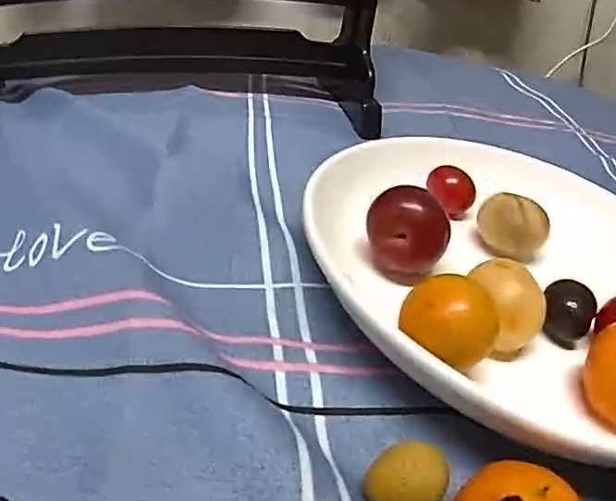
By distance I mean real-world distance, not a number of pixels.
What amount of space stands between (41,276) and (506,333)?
0.667 feet

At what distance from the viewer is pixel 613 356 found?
0.197 meters

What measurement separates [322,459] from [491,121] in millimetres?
400

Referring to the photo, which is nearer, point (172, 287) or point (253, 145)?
point (172, 287)

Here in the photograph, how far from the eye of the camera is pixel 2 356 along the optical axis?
197 mm

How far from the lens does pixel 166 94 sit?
46.1cm

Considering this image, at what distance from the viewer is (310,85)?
0.536m

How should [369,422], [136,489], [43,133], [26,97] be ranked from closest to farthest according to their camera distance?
1. [136,489]
2. [369,422]
3. [43,133]
4. [26,97]

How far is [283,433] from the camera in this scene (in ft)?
0.596

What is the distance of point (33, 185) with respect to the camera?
0.309 m

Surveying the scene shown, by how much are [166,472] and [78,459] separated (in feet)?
0.098

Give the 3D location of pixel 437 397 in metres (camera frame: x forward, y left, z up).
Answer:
(0.194, -0.047, -0.051)

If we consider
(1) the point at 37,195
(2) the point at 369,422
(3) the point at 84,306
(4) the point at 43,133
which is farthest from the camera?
(4) the point at 43,133

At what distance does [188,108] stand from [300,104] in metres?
0.102

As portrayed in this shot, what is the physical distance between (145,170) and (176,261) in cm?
8.9

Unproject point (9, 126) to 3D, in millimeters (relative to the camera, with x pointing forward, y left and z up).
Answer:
(383, 221, 101)

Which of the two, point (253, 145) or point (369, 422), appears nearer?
point (369, 422)

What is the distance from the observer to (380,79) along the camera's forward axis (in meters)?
0.555

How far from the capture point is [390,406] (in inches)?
8.17

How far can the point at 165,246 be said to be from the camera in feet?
0.904

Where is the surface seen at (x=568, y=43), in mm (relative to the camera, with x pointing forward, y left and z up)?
(1118, -581, 474)

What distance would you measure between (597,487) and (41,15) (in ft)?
3.839

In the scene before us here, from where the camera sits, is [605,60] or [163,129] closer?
[163,129]
